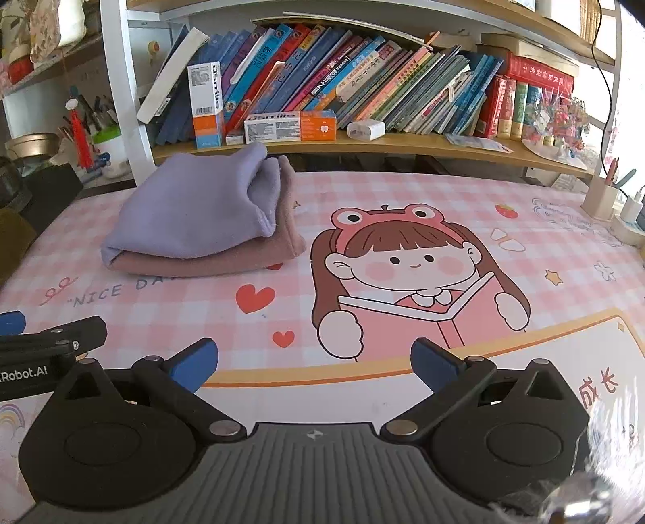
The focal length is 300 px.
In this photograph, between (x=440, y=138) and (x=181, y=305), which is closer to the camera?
(x=181, y=305)

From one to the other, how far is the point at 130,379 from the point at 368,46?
1.696 feet

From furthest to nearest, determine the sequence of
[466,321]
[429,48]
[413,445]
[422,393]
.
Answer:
[429,48] → [466,321] → [422,393] → [413,445]

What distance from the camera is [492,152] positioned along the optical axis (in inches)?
17.34

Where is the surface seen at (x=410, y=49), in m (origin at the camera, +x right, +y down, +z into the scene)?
(0.171, -0.379, 0.398)

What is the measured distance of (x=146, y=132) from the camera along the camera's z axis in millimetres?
403

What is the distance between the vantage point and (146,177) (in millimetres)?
442

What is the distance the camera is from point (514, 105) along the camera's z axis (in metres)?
0.476

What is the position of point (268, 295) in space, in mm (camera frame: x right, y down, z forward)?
(-37, 23, 255)

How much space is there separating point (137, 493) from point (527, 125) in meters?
0.722

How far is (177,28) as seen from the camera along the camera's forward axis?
1.525 feet

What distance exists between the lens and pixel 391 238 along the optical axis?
1.019 feet

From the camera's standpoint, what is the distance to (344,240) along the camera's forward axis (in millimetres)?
311

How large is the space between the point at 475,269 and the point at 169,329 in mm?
290

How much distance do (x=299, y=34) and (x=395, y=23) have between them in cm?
25.4

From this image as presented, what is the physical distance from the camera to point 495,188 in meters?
0.416

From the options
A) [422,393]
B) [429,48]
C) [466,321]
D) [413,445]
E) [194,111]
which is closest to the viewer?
[413,445]

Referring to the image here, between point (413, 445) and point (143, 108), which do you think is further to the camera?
point (143, 108)

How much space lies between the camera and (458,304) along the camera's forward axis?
23.9 cm

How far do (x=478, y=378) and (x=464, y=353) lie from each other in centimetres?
15.1

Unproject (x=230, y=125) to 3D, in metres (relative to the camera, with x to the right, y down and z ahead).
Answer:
(-0.140, -0.247, 0.464)

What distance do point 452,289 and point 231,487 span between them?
0.839ft
